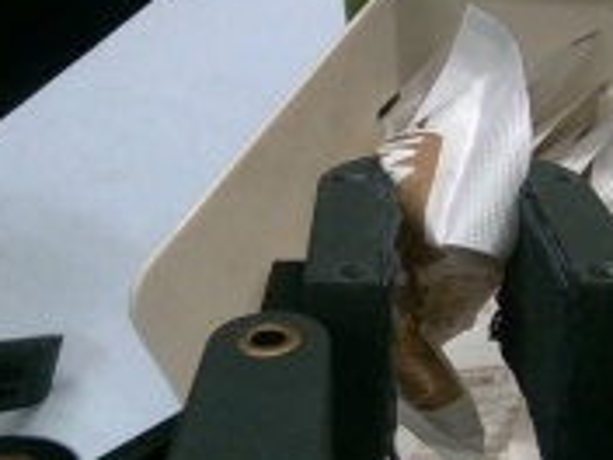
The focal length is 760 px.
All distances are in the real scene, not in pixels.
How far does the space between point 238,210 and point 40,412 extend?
150 mm

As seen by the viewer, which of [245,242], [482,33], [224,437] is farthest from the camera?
[245,242]

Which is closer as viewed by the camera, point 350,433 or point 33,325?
point 350,433

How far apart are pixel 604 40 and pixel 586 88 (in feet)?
0.05

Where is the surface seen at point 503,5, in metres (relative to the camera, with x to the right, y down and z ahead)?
(0.055, -0.063, 0.203)

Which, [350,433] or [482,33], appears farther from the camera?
[482,33]

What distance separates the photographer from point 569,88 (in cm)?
20.1

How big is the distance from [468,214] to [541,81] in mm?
122

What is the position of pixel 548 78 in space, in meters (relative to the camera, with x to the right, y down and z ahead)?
(0.066, -0.041, 0.199)

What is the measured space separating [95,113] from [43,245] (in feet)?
0.29

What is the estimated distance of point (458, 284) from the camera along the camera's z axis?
9.4 centimetres

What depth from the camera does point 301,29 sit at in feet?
1.35

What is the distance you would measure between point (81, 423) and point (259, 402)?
229mm

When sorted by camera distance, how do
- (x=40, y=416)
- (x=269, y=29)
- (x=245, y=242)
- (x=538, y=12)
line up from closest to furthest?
1. (x=245, y=242)
2. (x=538, y=12)
3. (x=40, y=416)
4. (x=269, y=29)

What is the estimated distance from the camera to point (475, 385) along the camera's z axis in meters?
0.17

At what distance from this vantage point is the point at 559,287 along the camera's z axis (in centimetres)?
7.5

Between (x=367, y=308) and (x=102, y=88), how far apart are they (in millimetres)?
366

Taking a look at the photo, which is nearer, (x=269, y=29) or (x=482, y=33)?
(x=482, y=33)

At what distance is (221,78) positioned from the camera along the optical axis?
1.298 ft

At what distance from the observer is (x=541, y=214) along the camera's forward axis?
87mm

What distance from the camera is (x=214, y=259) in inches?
6.72

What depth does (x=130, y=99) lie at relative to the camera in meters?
0.40

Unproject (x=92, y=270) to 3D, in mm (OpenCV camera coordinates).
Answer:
(-87, 16, 324)
